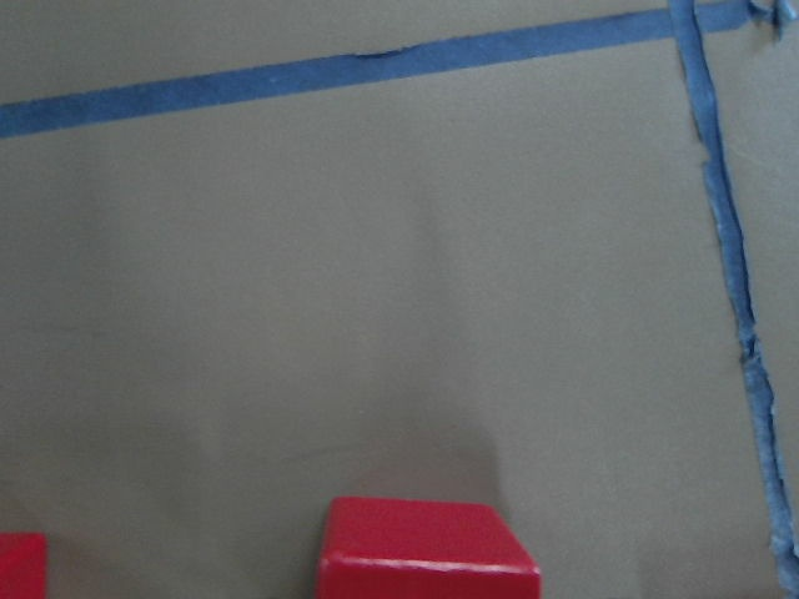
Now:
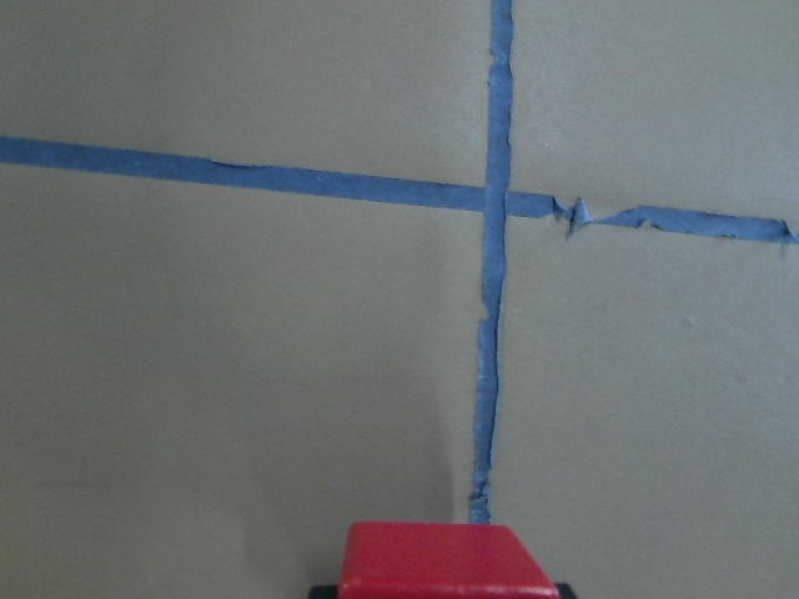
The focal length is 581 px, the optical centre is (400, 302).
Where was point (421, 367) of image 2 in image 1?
[652, 232]
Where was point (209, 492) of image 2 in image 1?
[465, 423]
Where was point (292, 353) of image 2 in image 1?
[509, 253]
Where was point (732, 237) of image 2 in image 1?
out of view
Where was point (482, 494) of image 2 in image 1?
[754, 353]
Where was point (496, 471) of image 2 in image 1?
[761, 324]
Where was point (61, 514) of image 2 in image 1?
[320, 485]
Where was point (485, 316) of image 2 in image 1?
[706, 157]
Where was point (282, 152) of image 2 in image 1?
[430, 24]
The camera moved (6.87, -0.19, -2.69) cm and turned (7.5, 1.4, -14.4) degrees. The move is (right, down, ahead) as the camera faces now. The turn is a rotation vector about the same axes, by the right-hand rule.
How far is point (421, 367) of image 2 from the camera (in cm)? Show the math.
In image 1: (652, 232)
Lens distortion: small
Corrected for the turn = (652, 232) rotated by (-7.5, -1.4, 14.4) degrees = (635, 370)
Disparity in x = 635 - 421 = 214 px
Pixels from centre = 635 - 400 = 235 px
Depth = (focal length * move right - pixels from centre * move ahead) / disparity = (581 * 6.87 - 235 * (-2.69)) / 214 = (3991.47 - (-632.15)) / 214 = 4623.62 / 214 = 21.6 cm
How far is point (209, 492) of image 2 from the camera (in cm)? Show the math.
In image 1: (465, 423)
Lens distortion: small
Corrected for the turn = (465, 423) rotated by (-7.5, -1.4, 14.4) degrees = (410, 515)
Disparity in x = 410 - 209 = 201 px
Pixels from centre = 410 - 400 = 10 px
Depth = (focal length * move right - pixels from centre * move ahead) / disparity = (581 * 6.87 - 10 * (-2.69)) / 201 = (3991.47 - (-26.9)) / 201 = 4018.37 / 201 = 20.0 cm
